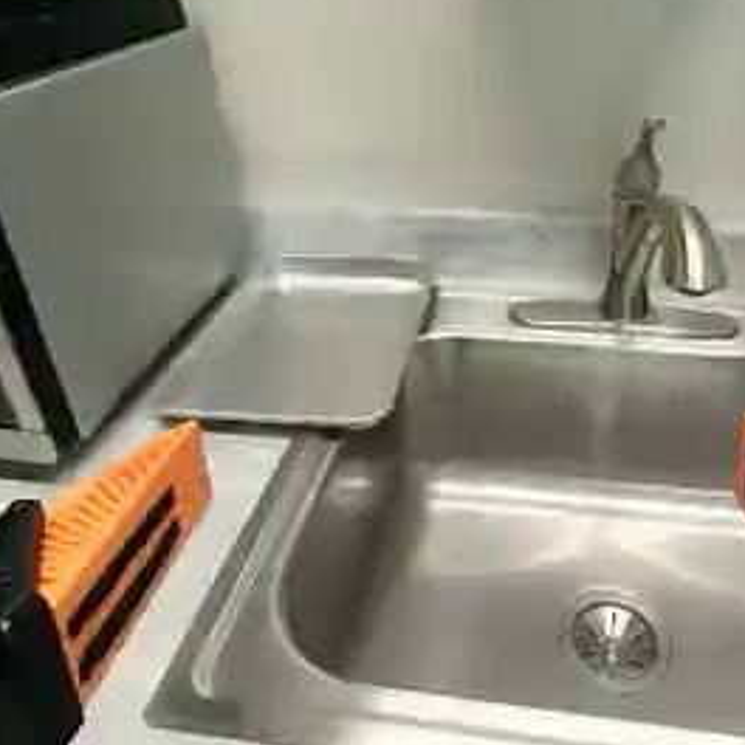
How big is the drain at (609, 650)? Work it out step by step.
Physical size ≈ 7.6 cm
Opposite edges: (592, 672), (640, 612)
Size in the image = √((640 − 592)² + (672 − 612)²) = 77 px
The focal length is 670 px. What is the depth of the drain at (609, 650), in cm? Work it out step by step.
Depth = focal length × physical size / size in the image = 670 × 7.6 / 77 = 66.1 cm
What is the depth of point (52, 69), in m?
0.527
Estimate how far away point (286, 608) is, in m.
0.478
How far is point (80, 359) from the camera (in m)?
0.562
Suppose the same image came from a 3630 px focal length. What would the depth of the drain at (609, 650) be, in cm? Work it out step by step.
Depth = focal length × physical size / size in the image = 3630 × 7.6 / 77 = 358.3 cm
